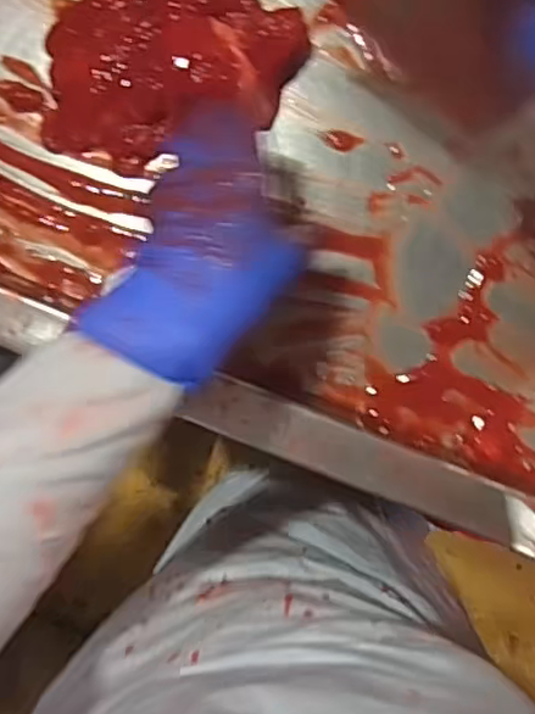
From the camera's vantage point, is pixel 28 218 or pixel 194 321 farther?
pixel 28 218

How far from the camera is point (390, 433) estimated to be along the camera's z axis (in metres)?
0.533

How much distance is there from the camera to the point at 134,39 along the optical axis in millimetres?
503

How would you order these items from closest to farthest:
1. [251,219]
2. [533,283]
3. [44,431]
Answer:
[44,431], [251,219], [533,283]

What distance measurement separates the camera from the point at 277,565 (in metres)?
0.551

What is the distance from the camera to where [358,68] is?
523 millimetres

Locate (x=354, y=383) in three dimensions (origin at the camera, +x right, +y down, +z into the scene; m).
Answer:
(0.065, 0.018, 0.530)

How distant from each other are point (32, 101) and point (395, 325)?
31.2 centimetres

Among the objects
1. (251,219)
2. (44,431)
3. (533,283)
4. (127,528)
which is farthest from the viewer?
(127,528)

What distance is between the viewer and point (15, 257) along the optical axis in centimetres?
54.2

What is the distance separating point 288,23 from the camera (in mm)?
505

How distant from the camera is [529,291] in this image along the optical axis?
0.514 m

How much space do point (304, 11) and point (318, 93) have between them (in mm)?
65

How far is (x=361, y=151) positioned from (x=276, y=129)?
65 millimetres

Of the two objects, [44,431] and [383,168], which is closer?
[44,431]

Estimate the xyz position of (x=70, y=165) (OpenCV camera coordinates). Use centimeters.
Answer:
(-14.1, -14.1, 53.3)

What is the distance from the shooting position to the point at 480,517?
1.637 feet

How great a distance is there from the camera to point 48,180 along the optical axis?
535 millimetres

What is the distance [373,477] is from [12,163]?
0.341 meters

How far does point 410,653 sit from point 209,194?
0.249 m

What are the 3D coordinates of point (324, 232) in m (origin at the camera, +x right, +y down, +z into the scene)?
(0.043, -0.093, 0.522)

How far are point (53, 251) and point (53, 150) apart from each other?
0.241ft

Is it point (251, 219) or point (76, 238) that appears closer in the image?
point (251, 219)
